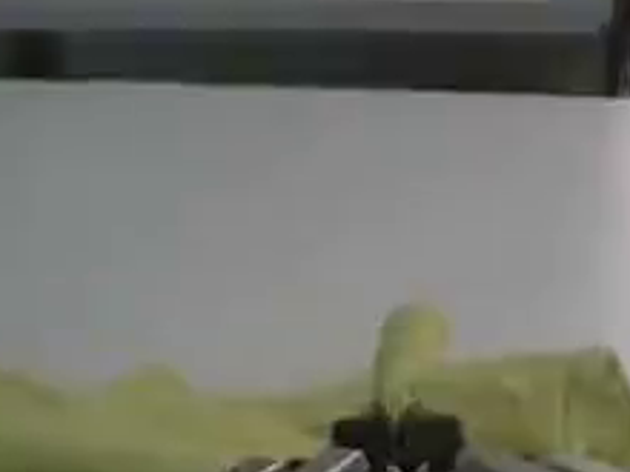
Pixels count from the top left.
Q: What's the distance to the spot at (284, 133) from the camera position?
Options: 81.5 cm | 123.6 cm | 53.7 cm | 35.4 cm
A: 53.7 cm
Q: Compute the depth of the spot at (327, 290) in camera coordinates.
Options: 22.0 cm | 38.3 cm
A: 38.3 cm
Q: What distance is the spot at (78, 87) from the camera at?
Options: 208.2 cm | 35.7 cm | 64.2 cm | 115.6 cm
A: 64.2 cm
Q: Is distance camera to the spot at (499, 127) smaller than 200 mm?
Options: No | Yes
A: No
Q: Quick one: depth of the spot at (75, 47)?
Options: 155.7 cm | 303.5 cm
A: 155.7 cm
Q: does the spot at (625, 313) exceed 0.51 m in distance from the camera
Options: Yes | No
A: No
